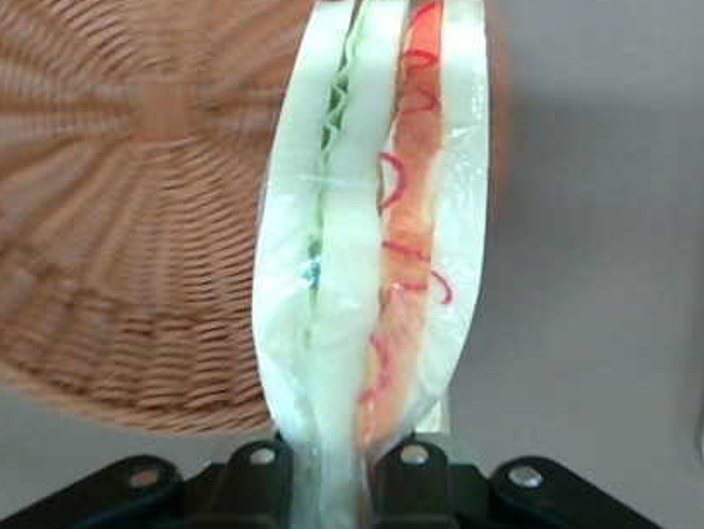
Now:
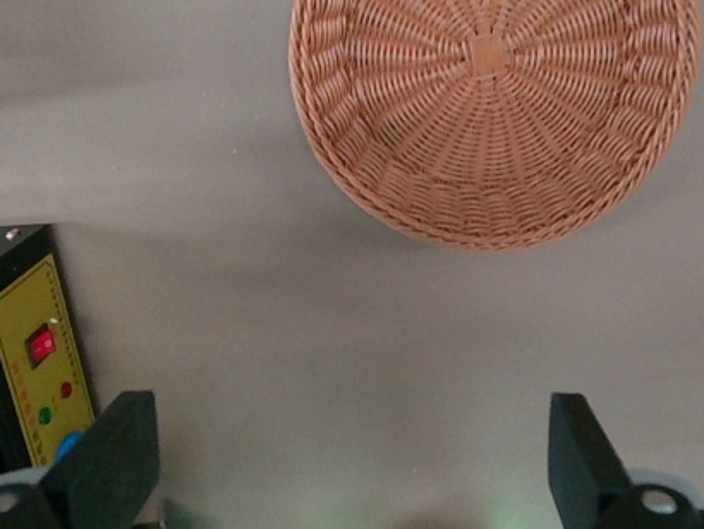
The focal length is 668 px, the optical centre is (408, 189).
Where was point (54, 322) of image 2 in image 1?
out of view
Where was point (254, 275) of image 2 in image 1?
out of view
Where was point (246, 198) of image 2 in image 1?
out of view
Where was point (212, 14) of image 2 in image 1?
out of view
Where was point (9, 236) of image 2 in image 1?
out of view
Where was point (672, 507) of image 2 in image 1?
on the gripper
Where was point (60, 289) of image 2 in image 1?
out of view
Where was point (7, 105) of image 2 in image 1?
out of view
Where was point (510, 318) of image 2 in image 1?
hidden
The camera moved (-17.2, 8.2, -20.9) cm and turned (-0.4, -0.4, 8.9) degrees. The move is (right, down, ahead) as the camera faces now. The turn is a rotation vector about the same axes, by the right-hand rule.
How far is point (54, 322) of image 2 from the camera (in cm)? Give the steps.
In image 1: out of view, so can't triangulate
Depth ≈ 56.2 cm
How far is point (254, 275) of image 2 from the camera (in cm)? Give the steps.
In image 1: out of view, so can't triangulate
Depth ≈ 58.9 cm
